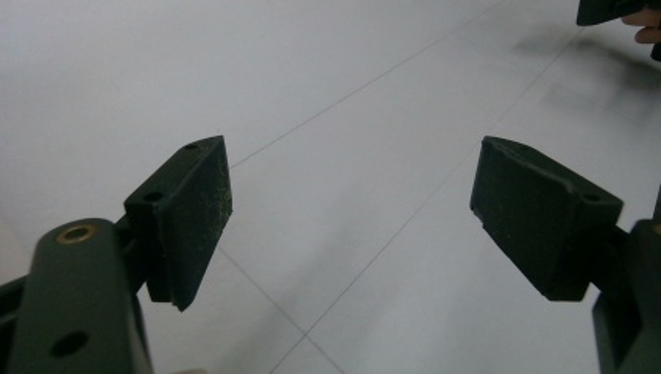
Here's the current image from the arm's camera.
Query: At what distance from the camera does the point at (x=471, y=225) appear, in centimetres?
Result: Around 18.8 centimetres
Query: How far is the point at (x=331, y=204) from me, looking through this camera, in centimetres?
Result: Around 18.3 centimetres
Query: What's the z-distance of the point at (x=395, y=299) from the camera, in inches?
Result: Around 6.0 inches
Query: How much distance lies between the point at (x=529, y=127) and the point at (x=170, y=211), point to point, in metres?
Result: Around 0.266 metres
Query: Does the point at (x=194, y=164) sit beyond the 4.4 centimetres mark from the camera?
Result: Yes
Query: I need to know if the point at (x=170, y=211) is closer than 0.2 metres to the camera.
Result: Yes
